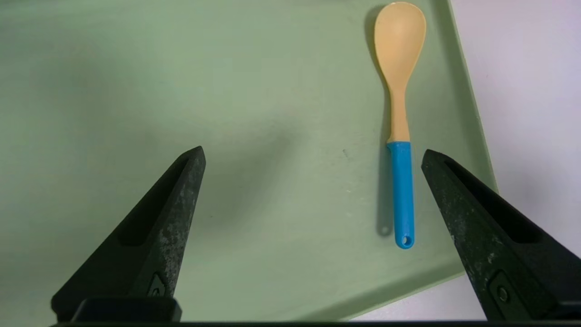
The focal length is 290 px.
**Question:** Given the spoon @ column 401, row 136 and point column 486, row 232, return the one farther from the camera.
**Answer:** the spoon @ column 401, row 136

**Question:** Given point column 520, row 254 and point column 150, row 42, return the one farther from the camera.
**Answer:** point column 150, row 42

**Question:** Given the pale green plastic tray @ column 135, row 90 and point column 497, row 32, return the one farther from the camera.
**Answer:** point column 497, row 32

